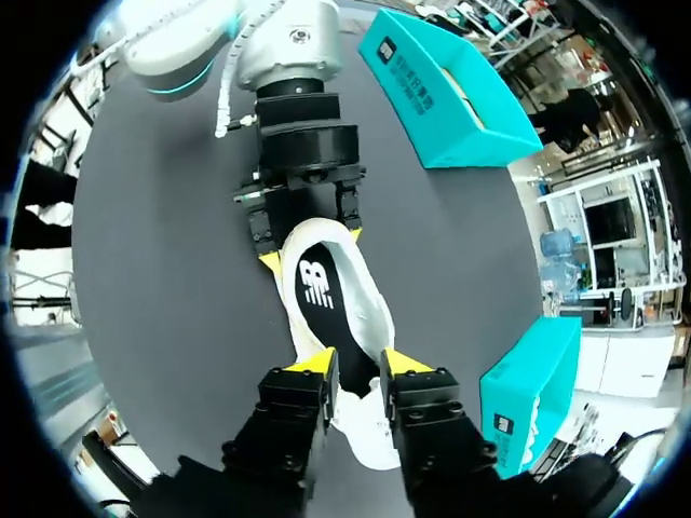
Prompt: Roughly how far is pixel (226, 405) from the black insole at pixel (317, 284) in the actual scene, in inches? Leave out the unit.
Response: 8.4

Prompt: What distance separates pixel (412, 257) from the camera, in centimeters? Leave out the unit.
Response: 33.8

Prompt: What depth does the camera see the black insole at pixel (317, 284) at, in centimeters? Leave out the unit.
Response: 24.5

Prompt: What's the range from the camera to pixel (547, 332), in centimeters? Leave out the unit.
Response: 39.1

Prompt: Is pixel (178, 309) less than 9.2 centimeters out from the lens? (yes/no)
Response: No

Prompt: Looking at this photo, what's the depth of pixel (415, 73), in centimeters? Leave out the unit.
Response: 27.5

